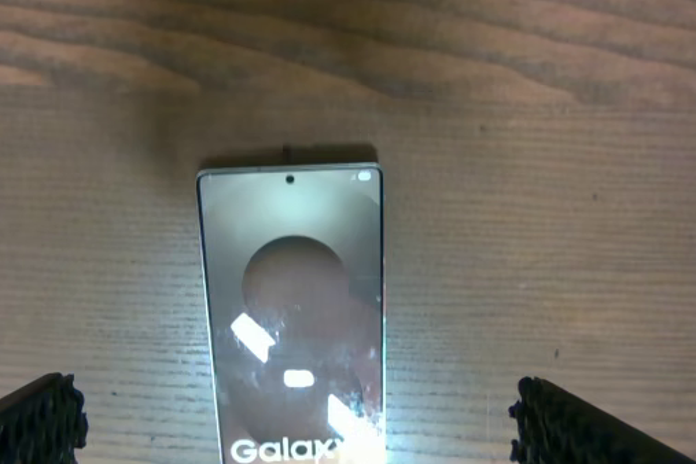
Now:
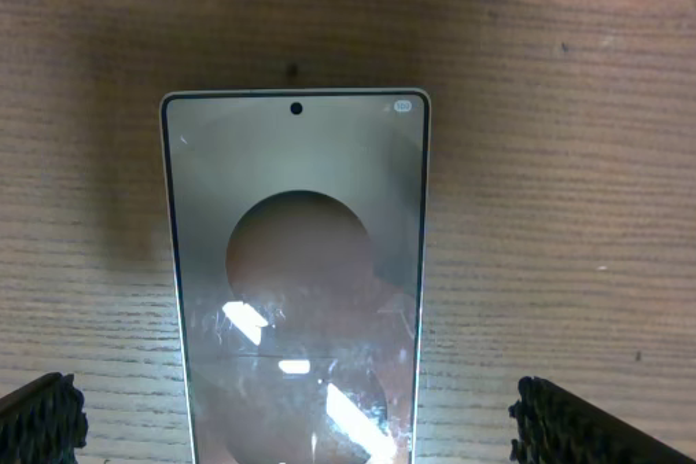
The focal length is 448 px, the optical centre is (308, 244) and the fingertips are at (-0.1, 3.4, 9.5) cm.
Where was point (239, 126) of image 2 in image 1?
[250, 192]
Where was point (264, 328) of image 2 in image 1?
[271, 335]
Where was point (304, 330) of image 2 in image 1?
[299, 337]
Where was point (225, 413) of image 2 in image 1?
[243, 399]
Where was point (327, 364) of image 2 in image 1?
[316, 362]
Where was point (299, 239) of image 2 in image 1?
[295, 270]
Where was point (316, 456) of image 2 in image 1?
[310, 431]
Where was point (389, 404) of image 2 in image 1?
[363, 390]
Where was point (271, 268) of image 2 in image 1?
[275, 292]
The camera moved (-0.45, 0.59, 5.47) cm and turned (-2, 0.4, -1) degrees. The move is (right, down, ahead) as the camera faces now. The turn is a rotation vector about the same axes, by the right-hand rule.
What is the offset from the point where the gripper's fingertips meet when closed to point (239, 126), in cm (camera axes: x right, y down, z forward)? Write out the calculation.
In image 1: (250, 192)
Lens distortion: small
Without the rotation = (250, 192) rotated by (2, -0.4, 1) degrees = (248, 175)
Disparity in y = 175 - 126 = 49 px
Pixels from centre = 175 - 244 = -69 px
Depth = (focal length × move down - pixels from centre × move ahead) / disparity = (448 × 0.59 - (-69) × 5.47) / 49 = (264.32 - (-377.43)) / 49 = 641.75 / 49 = 13.1 cm
Right of the camera = (x - centre x) × depth / focal length = (239 - 308) × 13.1 / 448 = -2.0 cm
Down from the camera = (y - centre y) × depth / focal length = (126 - 244) × 13.1 / 448 = -3.5 cm
From the fingertips = (right, down, depth) - fingertips = (-2.0, -3.5, 13.1) - (-0.1, 3.4, 9.5) = (-1.9, -6.9, 3.6) cm
Between the fingers? no
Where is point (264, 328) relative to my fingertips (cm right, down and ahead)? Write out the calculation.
In image 1: (271, 335)
Lens distortion: small
Without the rotation = (271, 335) rotated by (2, -0.4, 1) degrees = (267, 318)
Disparity in y = 318 - 328 = -10 px
Pixels from centre = 318 - 244 = 74 px
Depth = (focal length × move down - pixels from centre × move ahead) / disparity = (448 × 0.59 - 74 × 5.47) / (-10) = (264.32 - 404.78) / (-10) = -140.46 / (-10) = 14.0 cm
Right of the camera = (x - centre x) × depth / focal length = (264 - 308) × 14.0 / 448 = -1.4 cm
Down from the camera = (y - centre y) × depth / focal length = (328 - 244) × 14.0 / 448 = 2.6 cm
From the fingertips = (right, down, depth) - fingertips = (-1.4, 2.6, 14.0) - (-0.1, 3.4, 9.5) = (-1.3, -0.8, 4.5) cm
Between the fingers? no
